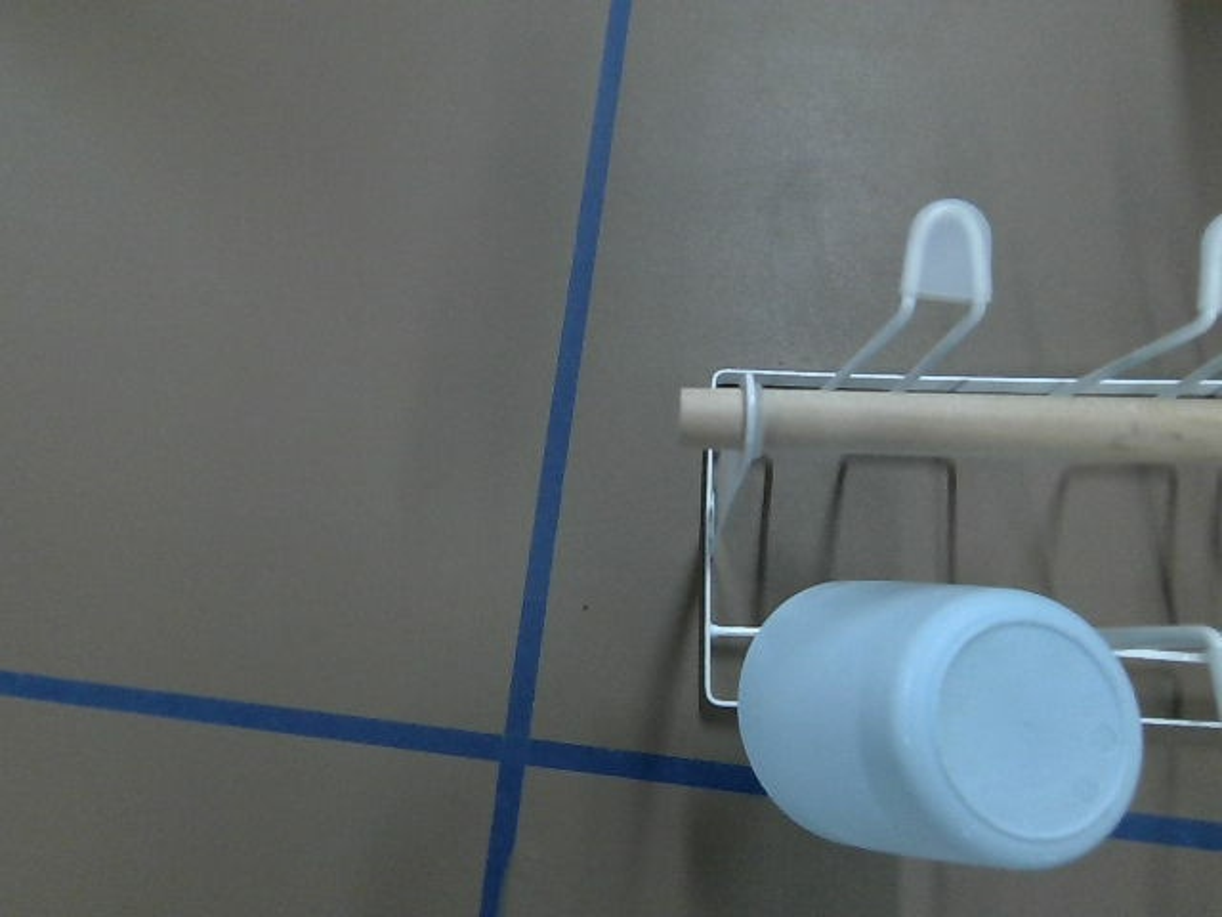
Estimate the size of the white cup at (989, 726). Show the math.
Actual size ≈ 9.7 cm
Edge pixels: (740, 706), (1141, 739)
Size in the image = sqrt((1141 - 740)^2 + (739 - 706)^2) = 402 px
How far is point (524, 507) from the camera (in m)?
0.364
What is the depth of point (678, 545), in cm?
35.6
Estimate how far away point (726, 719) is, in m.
0.338
